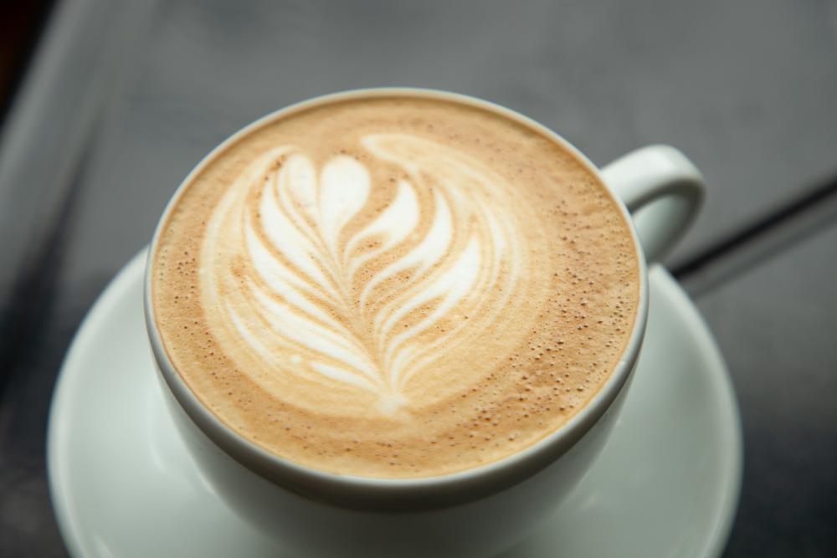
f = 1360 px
Operator: How wide is the cup handle, for grasping purposes? (in centimeters) Tell me briefly.
Robot: 2.4 cm or so.
Operator: How far is the cup rim at x=423, y=484 to the cup handle at x=657, y=195? (in centimeters) Tell me briefly.
Robot: 9.7 cm or so.
Operator: the cup rim at x=423, y=484, width
(in centimeters) Tell me briefly.
Robot: Best guess: 8.8 cm.
Operator: I want to know how far the cup rim at x=423, y=484 is from the camera. (in centimeters) Tell me briefly.
Robot: About 24.9 cm from the camera.
